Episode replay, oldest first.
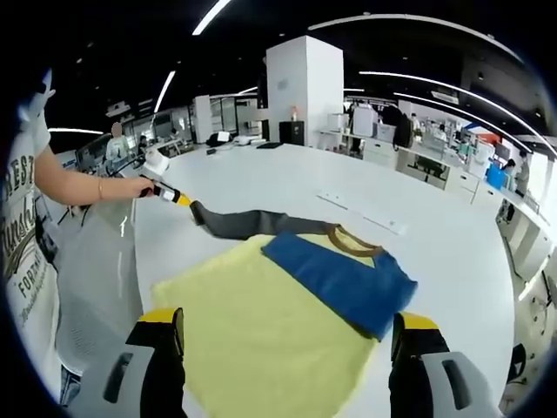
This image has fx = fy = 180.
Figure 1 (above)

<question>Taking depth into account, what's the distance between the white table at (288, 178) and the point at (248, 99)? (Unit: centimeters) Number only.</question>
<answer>646.1</answer>
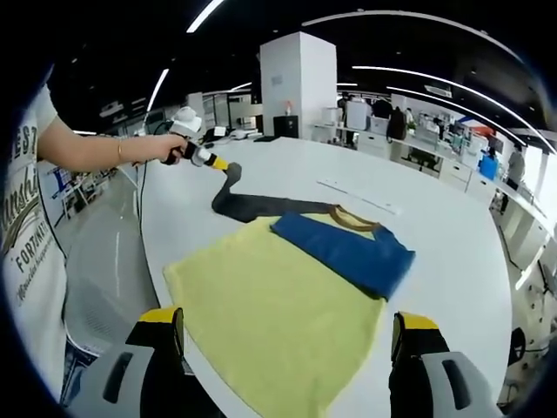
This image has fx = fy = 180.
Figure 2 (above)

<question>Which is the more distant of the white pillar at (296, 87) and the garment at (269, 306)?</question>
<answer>white pillar</answer>
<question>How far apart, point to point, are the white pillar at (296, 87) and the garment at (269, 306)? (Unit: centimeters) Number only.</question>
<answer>306.2</answer>
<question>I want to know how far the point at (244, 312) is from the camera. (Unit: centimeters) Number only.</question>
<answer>25.0</answer>
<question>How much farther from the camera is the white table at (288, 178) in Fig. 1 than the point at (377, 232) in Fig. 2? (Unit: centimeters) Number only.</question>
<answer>34.5</answer>
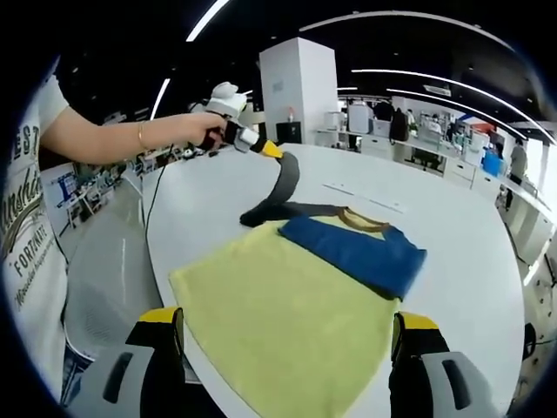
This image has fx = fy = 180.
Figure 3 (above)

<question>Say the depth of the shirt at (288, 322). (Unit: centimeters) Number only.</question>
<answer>23.1</answer>
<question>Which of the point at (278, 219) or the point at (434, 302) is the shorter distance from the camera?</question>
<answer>point at (434, 302)</answer>
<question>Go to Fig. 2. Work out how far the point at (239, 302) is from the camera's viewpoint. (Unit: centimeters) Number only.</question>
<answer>26.4</answer>
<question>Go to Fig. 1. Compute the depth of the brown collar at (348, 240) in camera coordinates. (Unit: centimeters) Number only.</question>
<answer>40.5</answer>
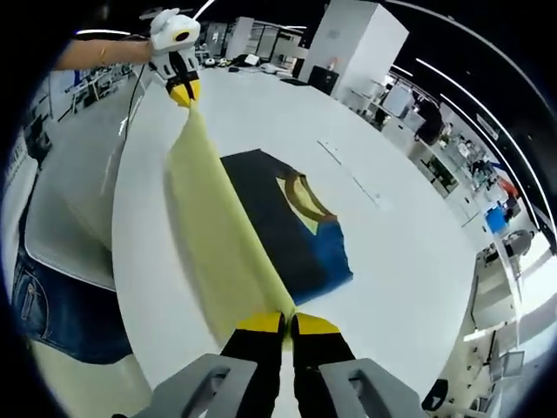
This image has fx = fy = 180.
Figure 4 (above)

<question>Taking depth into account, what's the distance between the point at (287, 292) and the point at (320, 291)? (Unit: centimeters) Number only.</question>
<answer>15.6</answer>
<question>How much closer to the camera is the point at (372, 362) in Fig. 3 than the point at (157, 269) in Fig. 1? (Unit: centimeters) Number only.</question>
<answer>17.2</answer>
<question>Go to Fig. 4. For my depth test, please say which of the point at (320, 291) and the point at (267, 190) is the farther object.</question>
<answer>point at (267, 190)</answer>
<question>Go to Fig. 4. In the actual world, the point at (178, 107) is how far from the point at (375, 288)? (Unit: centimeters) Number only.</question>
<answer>79.4</answer>
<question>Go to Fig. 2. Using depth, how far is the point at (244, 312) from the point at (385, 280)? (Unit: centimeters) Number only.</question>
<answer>23.7</answer>
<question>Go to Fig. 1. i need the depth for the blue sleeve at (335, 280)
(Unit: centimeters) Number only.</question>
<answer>31.1</answer>
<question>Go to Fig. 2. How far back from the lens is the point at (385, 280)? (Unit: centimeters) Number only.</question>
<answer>27.4</answer>
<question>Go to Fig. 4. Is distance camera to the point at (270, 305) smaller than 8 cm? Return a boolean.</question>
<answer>false</answer>
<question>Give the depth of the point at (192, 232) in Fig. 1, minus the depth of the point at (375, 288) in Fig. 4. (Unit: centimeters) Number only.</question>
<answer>15.0</answer>
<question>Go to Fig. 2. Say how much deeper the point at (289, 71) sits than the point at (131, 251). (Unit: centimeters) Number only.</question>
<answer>182.7</answer>
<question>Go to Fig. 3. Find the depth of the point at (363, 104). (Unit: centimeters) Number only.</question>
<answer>192.6</answer>
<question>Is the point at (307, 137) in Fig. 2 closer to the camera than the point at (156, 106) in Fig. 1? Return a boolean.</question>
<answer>true</answer>
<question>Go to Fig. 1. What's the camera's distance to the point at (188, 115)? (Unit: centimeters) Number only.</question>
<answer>482.7</answer>
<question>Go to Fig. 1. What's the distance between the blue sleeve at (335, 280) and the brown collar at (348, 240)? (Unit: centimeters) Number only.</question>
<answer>12.8</answer>
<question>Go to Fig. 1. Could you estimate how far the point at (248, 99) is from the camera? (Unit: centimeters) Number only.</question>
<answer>532.0</answer>
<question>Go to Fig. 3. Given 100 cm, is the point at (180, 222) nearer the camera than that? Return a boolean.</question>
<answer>true</answer>
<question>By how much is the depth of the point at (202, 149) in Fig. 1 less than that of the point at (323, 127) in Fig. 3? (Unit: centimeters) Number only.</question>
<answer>104.7</answer>
